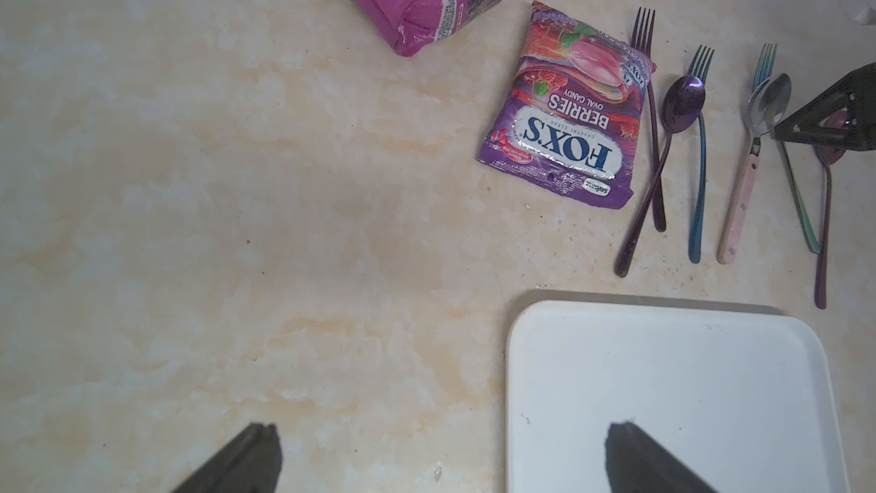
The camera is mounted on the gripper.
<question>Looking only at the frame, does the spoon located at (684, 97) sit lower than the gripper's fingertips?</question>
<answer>No.</answer>
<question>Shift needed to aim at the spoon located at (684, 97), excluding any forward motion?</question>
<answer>About 9.5 inches to the right and 1.7 inches up.</answer>
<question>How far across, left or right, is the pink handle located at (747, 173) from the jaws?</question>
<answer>Maybe 12.3 inches to the right.</answer>
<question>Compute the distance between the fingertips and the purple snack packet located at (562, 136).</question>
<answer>Estimated at 9.8 inches.</answer>
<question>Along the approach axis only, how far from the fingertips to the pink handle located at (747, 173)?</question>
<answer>Around 10.3 inches forward.</answer>
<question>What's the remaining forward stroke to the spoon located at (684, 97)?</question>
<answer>That'd be 11.0 inches.</answer>
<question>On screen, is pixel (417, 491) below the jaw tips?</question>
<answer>Yes.</answer>
